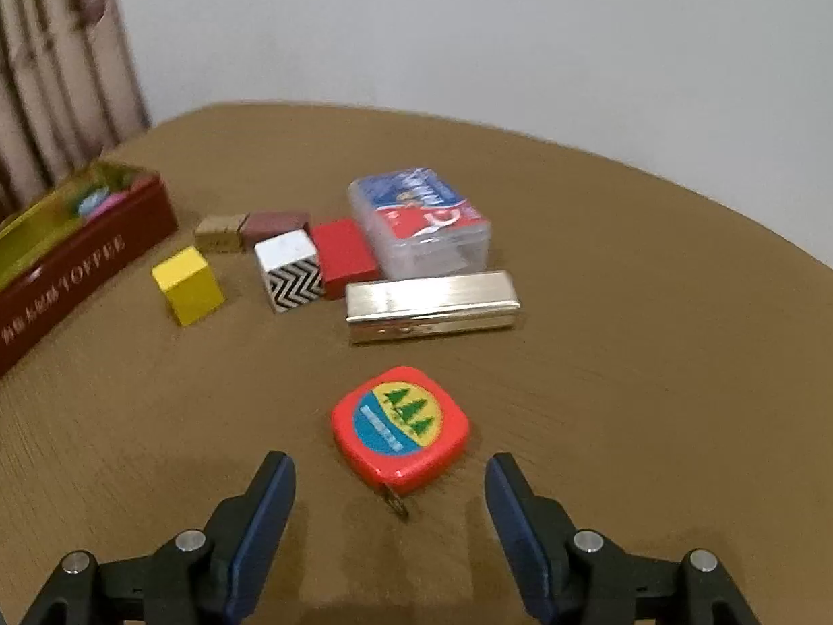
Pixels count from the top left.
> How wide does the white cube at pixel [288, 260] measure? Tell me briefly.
Just about 3.2 centimetres.
